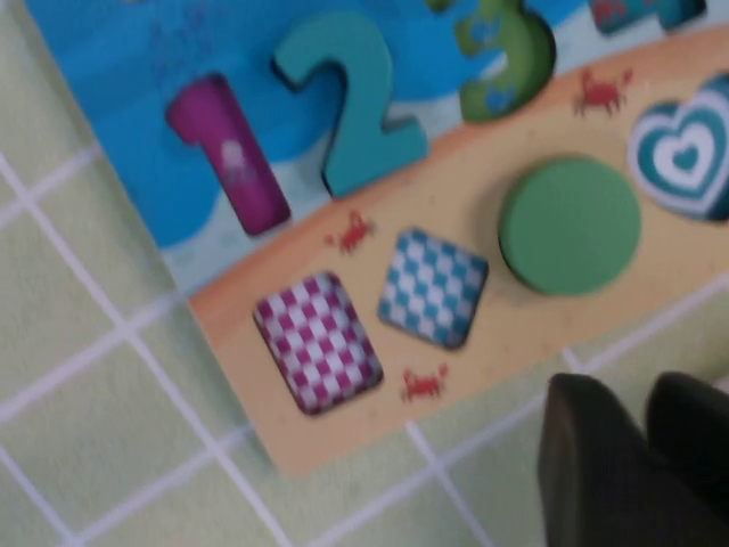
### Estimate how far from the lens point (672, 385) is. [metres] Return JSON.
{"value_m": 0.110}

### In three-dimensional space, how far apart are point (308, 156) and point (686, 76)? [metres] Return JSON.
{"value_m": 0.097}

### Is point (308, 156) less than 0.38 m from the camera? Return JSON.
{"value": true}

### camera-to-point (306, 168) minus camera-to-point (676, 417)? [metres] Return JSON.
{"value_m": 0.068}

